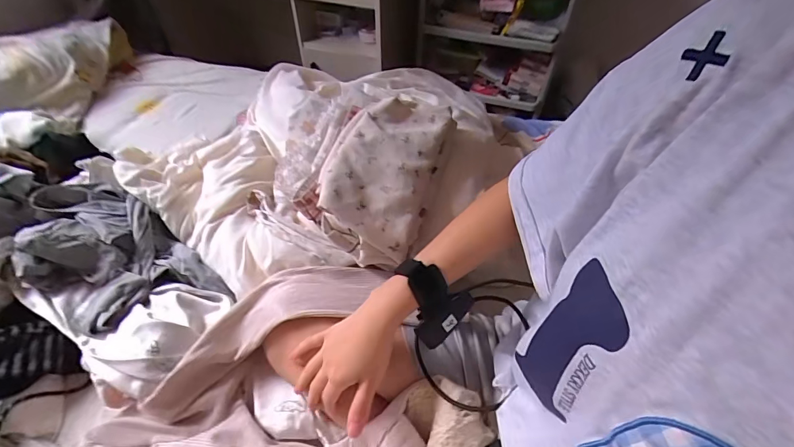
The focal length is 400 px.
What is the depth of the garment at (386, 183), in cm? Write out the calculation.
Opposite edges: (419, 100), (362, 266)
Physical size: about 26.4 cm
Apparent size = sqrt((419 - 362)^2 + (266 - 100)^2) = 176 px
Distance from the camera = focal length * physical size / apparent size = 400 * 26.4 / 176 = 60.0 cm
